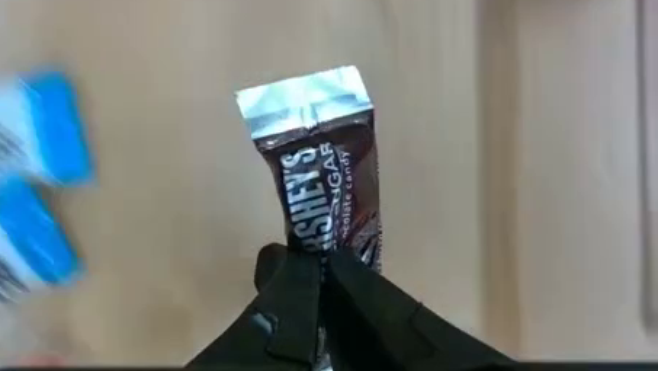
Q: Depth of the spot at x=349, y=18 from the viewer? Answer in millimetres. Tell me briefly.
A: From the lens, the spot at x=349, y=18 is about 142 mm away.
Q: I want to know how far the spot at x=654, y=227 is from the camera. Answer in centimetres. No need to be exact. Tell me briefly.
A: The spot at x=654, y=227 sits 14 cm from the camera.
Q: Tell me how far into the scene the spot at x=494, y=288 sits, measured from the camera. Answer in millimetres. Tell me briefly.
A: The spot at x=494, y=288 lies at roughly 142 mm from the camera.
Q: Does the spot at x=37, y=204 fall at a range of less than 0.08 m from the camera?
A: nope
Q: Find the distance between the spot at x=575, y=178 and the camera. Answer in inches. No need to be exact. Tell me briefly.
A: The camera sees the spot at x=575, y=178 at a depth of 6 in.
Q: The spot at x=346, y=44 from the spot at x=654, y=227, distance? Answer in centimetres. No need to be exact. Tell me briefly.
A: The spot at x=346, y=44 and the spot at x=654, y=227 are 10 cm apart.
